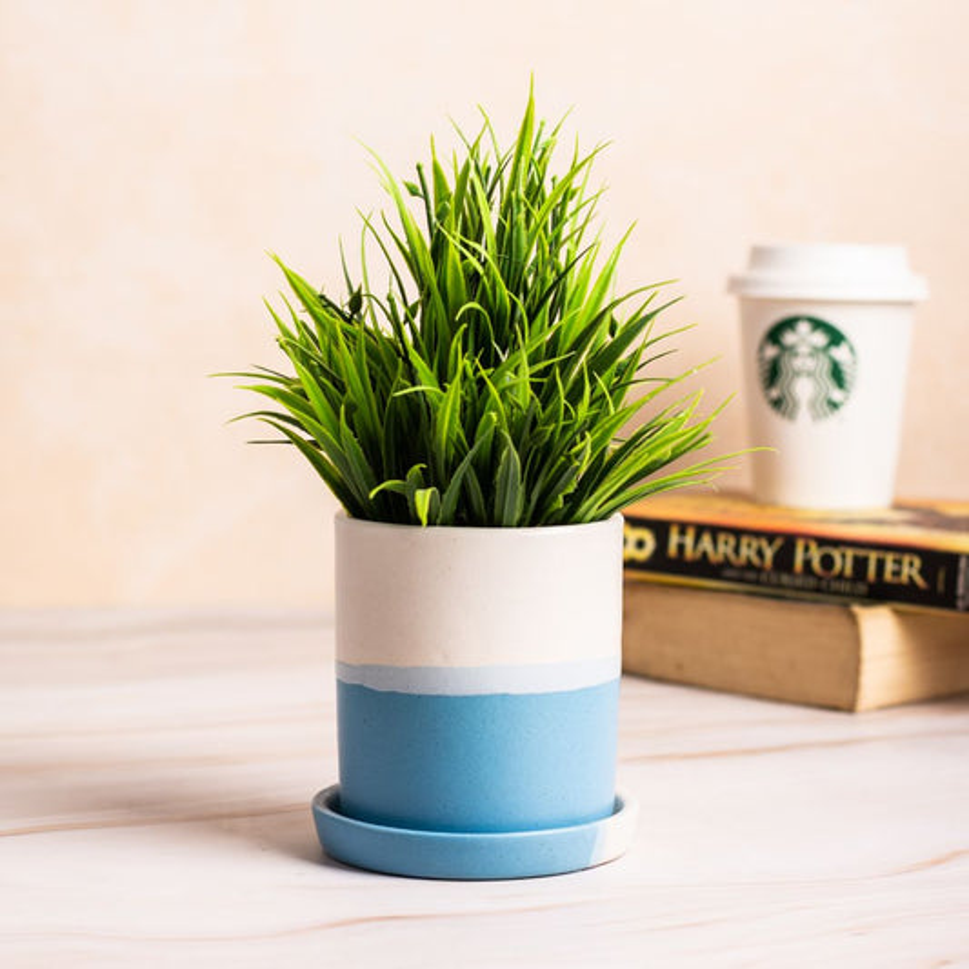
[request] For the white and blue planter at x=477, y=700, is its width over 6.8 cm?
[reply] Yep.
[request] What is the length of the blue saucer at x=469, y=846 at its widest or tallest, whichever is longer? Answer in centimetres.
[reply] ~10.3 cm.
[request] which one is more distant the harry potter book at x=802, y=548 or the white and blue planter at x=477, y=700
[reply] The harry potter book.
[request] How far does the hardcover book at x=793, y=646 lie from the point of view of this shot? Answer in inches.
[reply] ~47.9 in.
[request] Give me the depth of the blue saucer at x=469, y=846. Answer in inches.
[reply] ~34.1 in.
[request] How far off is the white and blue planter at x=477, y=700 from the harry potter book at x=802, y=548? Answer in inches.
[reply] ~15.8 in.
